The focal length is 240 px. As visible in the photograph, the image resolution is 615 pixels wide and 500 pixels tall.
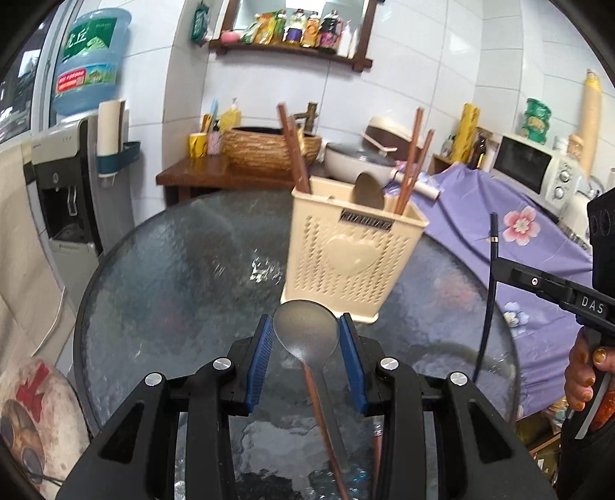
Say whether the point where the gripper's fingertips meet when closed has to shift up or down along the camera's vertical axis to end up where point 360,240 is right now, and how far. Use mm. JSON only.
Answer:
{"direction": "up", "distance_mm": 53}

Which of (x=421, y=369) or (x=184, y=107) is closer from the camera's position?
(x=421, y=369)

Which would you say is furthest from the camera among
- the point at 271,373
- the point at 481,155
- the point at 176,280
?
the point at 481,155

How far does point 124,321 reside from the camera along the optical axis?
228 millimetres

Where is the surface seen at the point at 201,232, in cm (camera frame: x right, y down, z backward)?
(-20.6, -5.1, -42.5)

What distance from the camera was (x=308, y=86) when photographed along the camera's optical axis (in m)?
0.923

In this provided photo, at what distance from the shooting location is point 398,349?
27.9 cm

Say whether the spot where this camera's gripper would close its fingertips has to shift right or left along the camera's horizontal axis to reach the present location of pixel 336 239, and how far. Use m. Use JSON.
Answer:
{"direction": "right", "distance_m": 0.030}

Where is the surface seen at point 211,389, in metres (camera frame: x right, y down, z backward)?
(-0.030, 0.040, -0.061)

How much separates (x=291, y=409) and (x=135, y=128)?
97.3 centimetres

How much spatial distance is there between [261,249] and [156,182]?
1.919 ft

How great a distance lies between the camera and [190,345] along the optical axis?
0.232 meters

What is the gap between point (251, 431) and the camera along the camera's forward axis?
0.171m

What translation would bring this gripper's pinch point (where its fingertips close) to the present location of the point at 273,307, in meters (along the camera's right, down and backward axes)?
(-0.045, 0.030, -0.177)

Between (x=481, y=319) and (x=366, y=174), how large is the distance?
351 millimetres

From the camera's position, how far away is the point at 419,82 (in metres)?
0.903

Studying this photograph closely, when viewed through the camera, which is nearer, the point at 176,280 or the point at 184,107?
the point at 176,280

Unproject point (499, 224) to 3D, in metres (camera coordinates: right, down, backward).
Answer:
(0.739, -0.134, -0.676)

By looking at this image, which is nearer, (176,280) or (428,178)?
(176,280)

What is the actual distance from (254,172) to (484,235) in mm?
880

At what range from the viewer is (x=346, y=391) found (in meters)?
0.222

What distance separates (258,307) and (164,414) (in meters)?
0.250

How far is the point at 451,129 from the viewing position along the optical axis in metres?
1.058

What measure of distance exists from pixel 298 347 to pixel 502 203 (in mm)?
1008

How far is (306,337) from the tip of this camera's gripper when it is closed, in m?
0.010

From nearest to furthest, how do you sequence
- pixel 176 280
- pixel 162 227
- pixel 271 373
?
pixel 271 373, pixel 176 280, pixel 162 227

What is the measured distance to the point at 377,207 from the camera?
27.1 centimetres
